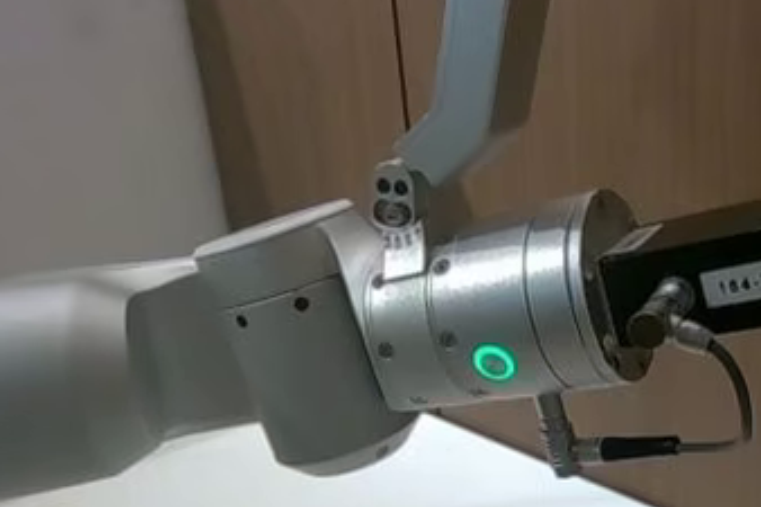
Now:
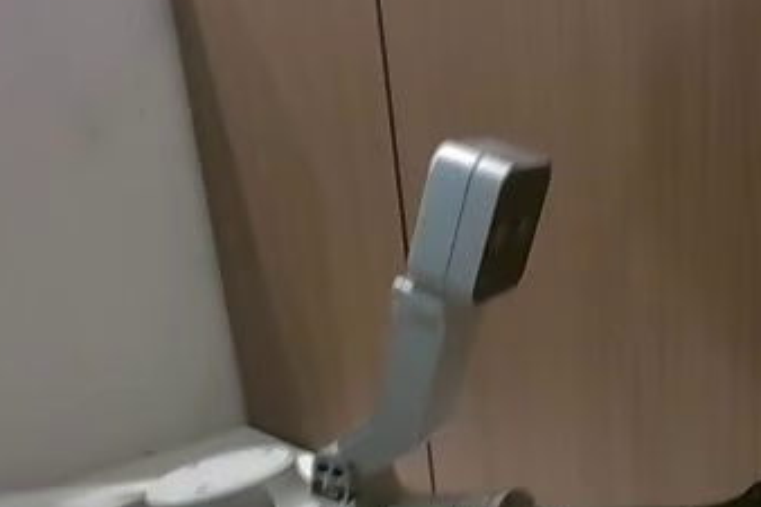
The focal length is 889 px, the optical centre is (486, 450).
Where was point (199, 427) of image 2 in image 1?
hidden
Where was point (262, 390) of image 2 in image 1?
hidden
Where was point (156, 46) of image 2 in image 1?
out of view
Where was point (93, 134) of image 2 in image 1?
[87, 33]
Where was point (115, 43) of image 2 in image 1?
out of view
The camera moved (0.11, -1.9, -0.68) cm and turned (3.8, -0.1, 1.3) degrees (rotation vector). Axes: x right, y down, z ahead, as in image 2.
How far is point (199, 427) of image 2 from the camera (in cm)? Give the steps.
Match in image 1: hidden, so can't triangulate
Depth by eye ≈ 101.2 cm
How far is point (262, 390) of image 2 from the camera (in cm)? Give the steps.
Match in image 1: hidden, so can't triangulate
Depth by eye ≈ 101.5 cm
